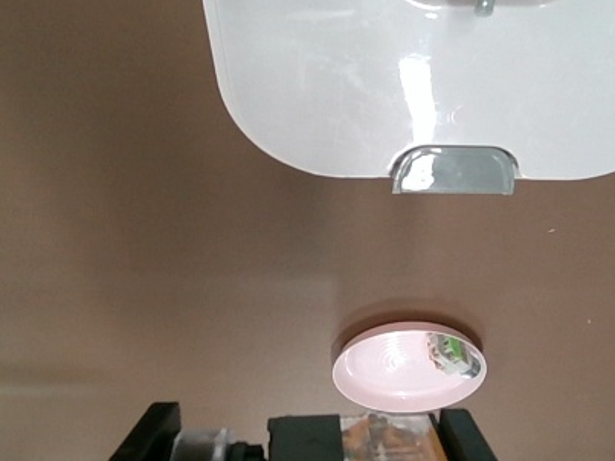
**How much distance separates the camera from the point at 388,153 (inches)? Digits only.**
12

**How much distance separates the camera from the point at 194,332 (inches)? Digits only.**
27

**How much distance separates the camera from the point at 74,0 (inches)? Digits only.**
16

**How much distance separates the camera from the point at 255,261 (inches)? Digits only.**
24

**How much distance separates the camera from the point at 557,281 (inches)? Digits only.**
24

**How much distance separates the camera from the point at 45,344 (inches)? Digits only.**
28

